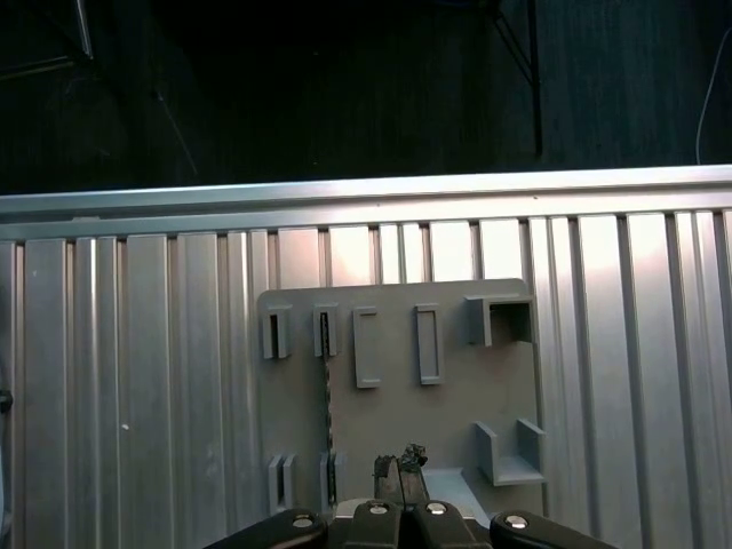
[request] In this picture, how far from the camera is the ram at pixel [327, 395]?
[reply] around 0.336m
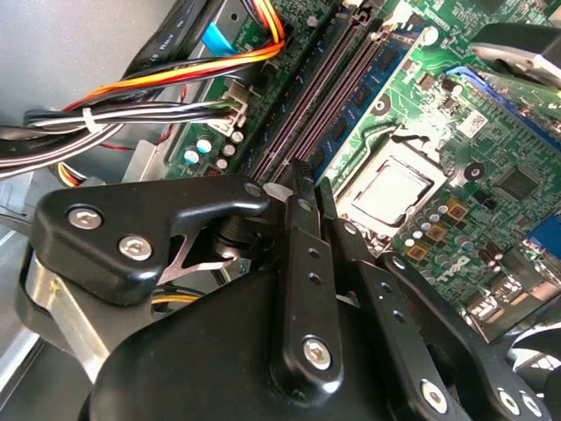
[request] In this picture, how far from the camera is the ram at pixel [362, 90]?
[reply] around 0.159m
